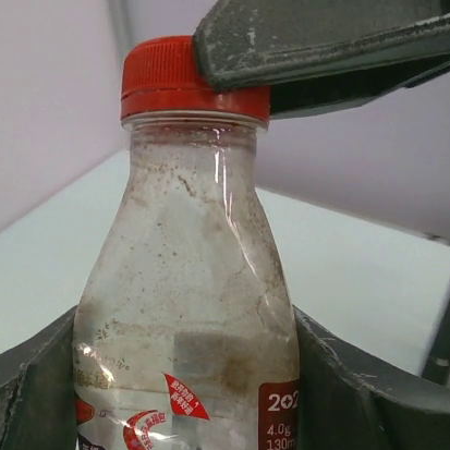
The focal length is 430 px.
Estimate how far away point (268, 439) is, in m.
0.111
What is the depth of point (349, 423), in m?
0.081
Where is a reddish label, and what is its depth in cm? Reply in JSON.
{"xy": [278, 400], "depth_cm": 11.1}
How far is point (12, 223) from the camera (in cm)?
81.4
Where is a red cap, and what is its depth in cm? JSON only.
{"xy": [161, 81], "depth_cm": 10.8}
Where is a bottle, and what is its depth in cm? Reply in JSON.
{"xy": [185, 349], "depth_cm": 10.8}
